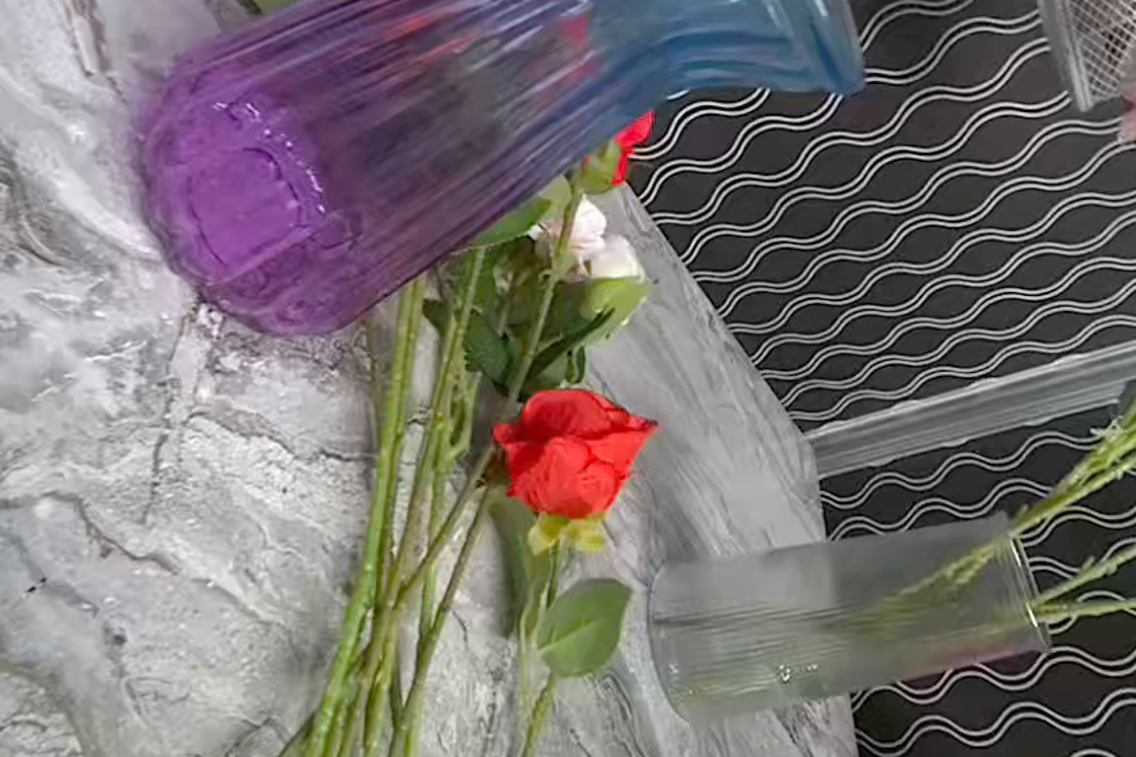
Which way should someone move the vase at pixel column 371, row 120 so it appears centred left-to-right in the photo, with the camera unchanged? Right
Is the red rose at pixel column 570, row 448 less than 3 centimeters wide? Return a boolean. False
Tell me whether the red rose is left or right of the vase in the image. Right
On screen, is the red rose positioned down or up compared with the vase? Down
